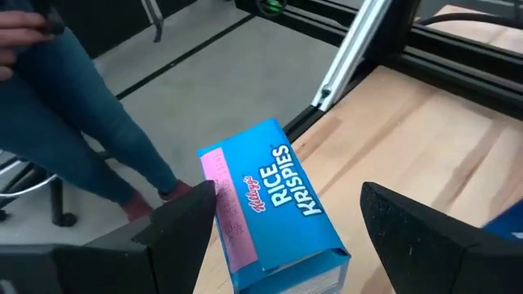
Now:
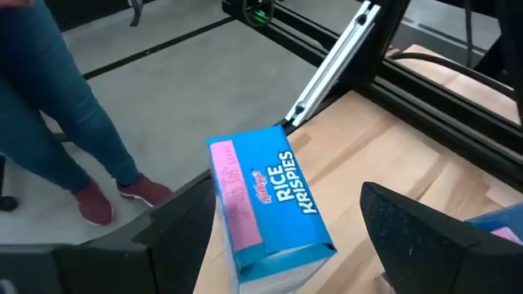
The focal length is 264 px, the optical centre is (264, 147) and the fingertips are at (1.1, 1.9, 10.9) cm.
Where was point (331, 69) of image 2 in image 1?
[354, 46]
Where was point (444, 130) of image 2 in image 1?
[495, 92]
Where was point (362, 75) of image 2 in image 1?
[390, 47]
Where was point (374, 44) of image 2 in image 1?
[400, 12]
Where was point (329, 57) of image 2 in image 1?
[350, 34]
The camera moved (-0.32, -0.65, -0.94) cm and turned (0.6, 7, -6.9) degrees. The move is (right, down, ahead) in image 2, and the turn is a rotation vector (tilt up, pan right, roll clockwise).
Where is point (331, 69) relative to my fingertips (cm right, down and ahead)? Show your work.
Match in image 1: (354, 46)
Lens distortion: small
With the camera's turn undone = (354, 46) rotated by (-0.6, -7, 6.9) degrees = (330, 62)
Parallax in y = 62 − 69 = -7 px, too small to triangulate
Depth by eye ≈ 29.1 cm
Right of the camera = (x − centre x) × depth ÷ focal length = (331 − 264) × 29.1 ÷ 264 = 7.4 cm
Down from the camera = (y − centre y) × depth ÷ focal length = (69 − 147) × 29.1 ÷ 264 = -8.6 cm
From the fingertips = (right, down, depth) − fingertips = (7.4, -8.6, 29.1) − (1.1, 1.9, 10.9) = (6.3, -10.5, 18.2) cm
Between the fingers? no
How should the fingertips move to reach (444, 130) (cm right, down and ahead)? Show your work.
Match in image 1: (495, 92)
Lens distortion: small
With the camera's turn undone = (495, 92) rotated by (-0.6, -7, 6.9) degrees = (447, 123)
Parallax in y = 123 − 130 = -7 px, too small to triangulate
Depth by eye ≈ 29.3 cm
Right of the camera ≈ 20.3 cm
Down from the camera ≈ -1.9 cm
From the fingertips = (right, down, depth) − fingertips = (20.3, -1.9, 29.3) − (1.1, 1.9, 10.9) = (19.2, -3.8, 18.4) cm
Between the fingers? no
